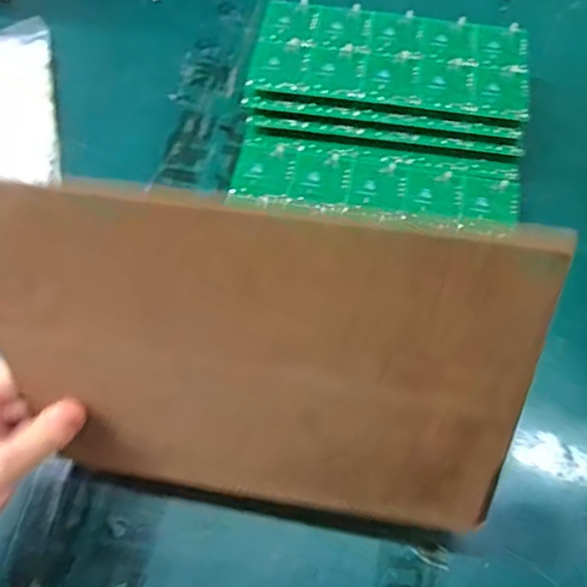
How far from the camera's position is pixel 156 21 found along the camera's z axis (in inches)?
22.28

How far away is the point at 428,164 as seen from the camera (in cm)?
43.9

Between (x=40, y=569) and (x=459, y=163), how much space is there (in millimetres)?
404

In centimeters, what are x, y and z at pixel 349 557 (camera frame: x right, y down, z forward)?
(3.8, 16.5, 33.3)

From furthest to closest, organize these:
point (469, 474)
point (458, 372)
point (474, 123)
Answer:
point (474, 123)
point (469, 474)
point (458, 372)

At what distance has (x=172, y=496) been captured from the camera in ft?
1.18

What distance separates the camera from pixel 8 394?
314mm

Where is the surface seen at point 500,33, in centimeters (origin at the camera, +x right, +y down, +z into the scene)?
(18.2, -22.3, 45.8)

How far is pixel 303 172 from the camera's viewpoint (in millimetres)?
443

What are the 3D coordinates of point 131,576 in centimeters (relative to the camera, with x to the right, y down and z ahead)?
(-9.2, 17.0, 33.9)

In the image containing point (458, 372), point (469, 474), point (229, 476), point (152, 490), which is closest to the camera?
point (458, 372)

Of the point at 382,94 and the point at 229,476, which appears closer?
the point at 229,476

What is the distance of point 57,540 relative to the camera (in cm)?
35.0

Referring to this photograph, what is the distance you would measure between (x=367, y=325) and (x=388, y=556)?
0.609 ft

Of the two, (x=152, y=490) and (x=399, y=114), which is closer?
(x=152, y=490)

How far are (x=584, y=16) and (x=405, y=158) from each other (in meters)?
0.28

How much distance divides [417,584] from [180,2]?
0.56 metres

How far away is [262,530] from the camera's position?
34.6cm

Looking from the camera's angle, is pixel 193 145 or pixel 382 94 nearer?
pixel 382 94

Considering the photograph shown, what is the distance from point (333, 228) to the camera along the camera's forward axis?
200 millimetres

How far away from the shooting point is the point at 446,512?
289mm

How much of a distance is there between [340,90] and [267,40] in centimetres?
7.9

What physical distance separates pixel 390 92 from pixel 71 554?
391 millimetres
